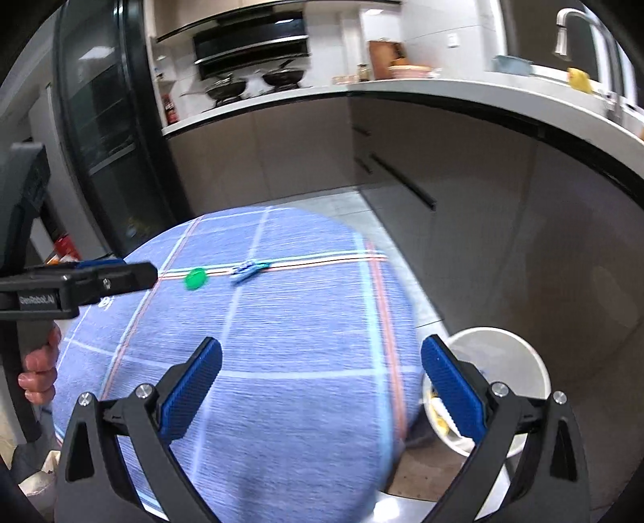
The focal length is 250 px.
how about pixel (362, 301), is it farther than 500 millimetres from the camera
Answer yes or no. No
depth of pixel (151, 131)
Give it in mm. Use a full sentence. From the viewpoint of this photo, pixel (151, 131) is 1150 millimetres away.
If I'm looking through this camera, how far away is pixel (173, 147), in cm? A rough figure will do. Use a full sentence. The distance from the camera to pixel (173, 147) is 133 centimetres.
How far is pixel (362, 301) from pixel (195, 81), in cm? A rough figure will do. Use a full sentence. The distance separating pixel (362, 301) and pixel (195, 81) is roughly 229 centimetres.
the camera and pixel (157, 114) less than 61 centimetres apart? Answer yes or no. No
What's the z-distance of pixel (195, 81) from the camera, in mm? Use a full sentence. In this image, the depth of pixel (195, 81) is roughly 1424 millimetres.
